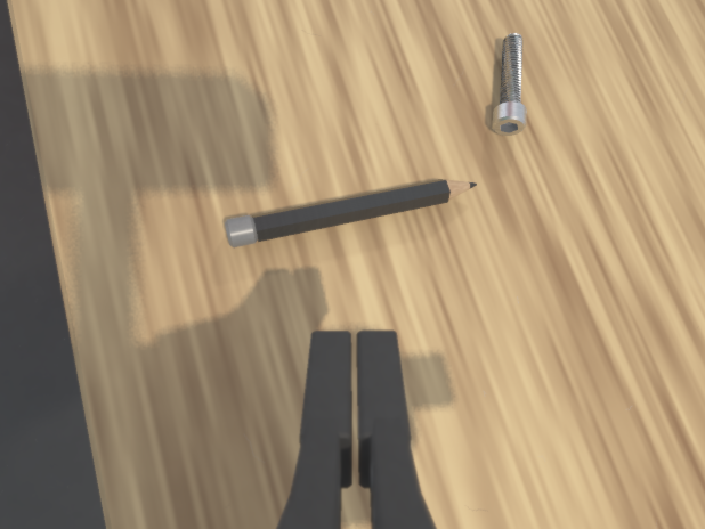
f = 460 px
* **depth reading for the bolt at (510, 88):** 0.178 meters
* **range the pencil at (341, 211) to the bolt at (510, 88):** 0.086 meters
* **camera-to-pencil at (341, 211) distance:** 0.152 meters
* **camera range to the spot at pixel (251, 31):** 0.175 meters
